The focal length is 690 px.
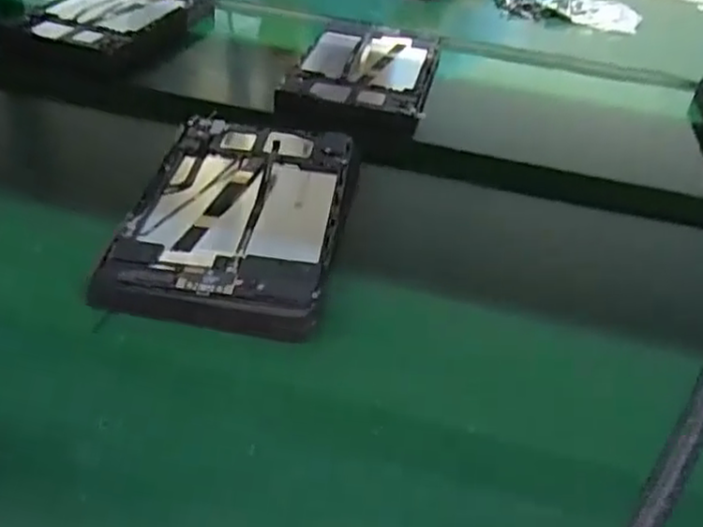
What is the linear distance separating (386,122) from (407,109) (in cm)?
2.5

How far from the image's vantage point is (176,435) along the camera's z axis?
1.290 feet

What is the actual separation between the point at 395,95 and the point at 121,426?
470 millimetres

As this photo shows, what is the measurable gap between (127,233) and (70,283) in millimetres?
53

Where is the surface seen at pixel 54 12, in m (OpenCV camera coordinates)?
(-0.348, -0.294, 0.805)

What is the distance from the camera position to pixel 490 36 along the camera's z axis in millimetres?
1019

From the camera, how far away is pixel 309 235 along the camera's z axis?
0.509m

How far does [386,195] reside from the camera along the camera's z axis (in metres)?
0.647

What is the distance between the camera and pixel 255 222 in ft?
1.711

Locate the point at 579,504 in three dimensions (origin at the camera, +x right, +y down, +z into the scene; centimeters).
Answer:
(12.1, 12.8, 36.4)

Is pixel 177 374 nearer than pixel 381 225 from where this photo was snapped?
Yes

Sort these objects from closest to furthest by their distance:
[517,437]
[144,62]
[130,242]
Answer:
1. [517,437]
2. [130,242]
3. [144,62]

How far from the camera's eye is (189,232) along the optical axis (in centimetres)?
50.2

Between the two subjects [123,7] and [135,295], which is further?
[123,7]

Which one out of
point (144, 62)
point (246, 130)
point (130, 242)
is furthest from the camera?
point (144, 62)

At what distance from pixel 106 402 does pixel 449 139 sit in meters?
0.652

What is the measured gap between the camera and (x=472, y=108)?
917 millimetres

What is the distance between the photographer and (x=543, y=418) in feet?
1.456

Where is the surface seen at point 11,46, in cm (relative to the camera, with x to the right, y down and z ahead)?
(-37.5, -24.0, 75.8)

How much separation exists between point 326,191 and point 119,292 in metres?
0.186

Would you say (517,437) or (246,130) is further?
(246,130)

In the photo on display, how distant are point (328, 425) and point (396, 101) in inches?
16.29

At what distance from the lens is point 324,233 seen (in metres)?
0.511
